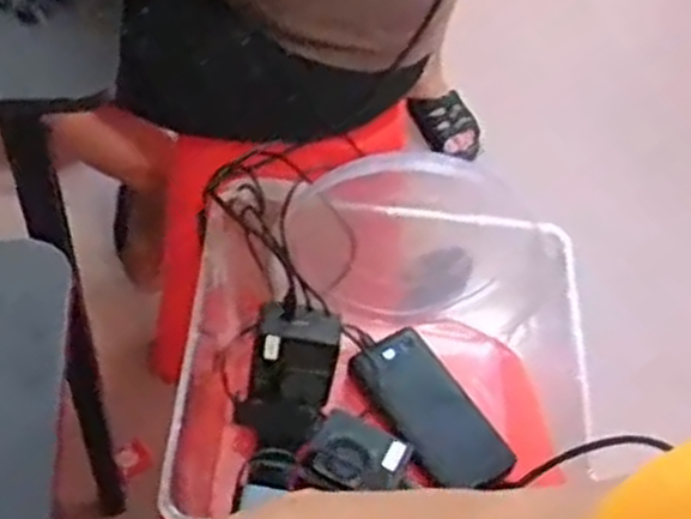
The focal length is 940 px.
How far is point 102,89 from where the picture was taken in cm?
67.3

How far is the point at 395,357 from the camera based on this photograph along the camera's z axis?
0.84 metres

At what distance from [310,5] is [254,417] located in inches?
15.69

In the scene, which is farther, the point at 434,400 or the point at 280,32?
the point at 280,32

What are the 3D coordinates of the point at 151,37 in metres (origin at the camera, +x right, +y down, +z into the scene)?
(-0.197, -0.226, 0.954)

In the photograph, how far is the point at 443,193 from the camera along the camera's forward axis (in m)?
0.81

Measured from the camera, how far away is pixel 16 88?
659 mm

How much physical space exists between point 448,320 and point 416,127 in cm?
89.3

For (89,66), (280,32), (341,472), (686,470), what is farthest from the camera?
(280,32)

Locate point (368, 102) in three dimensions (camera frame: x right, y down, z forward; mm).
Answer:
(24, -167, 1013)

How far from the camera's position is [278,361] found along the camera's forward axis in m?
0.79

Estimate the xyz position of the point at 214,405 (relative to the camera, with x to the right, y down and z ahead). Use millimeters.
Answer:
(-119, 133, 851)

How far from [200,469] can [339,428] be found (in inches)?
5.00

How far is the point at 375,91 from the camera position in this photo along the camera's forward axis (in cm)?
100.3

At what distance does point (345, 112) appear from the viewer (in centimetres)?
100.9

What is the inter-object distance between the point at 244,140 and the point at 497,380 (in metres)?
0.38

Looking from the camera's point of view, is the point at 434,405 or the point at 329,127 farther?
the point at 329,127

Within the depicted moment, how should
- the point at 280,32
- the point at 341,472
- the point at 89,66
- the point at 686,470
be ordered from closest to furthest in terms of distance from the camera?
the point at 686,470 → the point at 89,66 → the point at 341,472 → the point at 280,32

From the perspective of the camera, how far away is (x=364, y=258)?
88.6 centimetres

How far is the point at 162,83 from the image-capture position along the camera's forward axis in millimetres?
993

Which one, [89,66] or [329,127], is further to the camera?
[329,127]

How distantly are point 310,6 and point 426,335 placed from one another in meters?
0.33

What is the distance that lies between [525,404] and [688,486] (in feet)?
2.16
